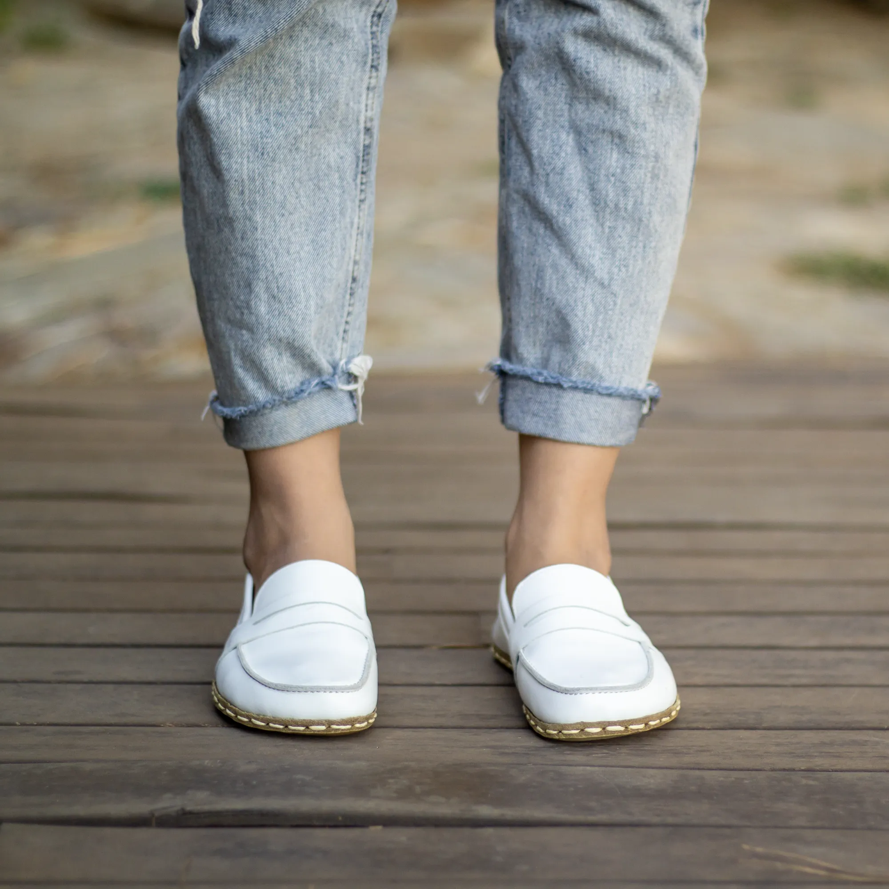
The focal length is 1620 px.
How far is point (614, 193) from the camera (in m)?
1.02
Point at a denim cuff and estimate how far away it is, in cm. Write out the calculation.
Pixel: (570, 408)
Edges: (500, 397), (641, 418)
Size in pixels = √((641 - 500)² + (418 - 397)²) = 143 px
True size ≈ 9.1 cm
Depth = focal length × true size / size in pixels = 1620 × 9.1 / 143 = 103.1 cm
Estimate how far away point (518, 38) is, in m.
1.03
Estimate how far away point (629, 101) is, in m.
1.01
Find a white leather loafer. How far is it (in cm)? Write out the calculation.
Pixel: (580, 657)
Edges: (504, 578), (648, 730)
Size in pixels = √((648 - 504)² + (730 - 578)²) = 209 px
True size ≈ 13.0 cm
Depth = focal length × true size / size in pixels = 1620 × 13.0 / 209 = 100.8 cm
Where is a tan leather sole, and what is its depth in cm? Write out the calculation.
Pixel: (590, 727)
Edges: (522, 704), (672, 720)
Size in pixels = √((672 - 522)² + (720 - 704)²) = 151 px
True size ≈ 9.1 cm
Depth = focal length × true size / size in pixels = 1620 × 9.1 / 151 = 97.6 cm
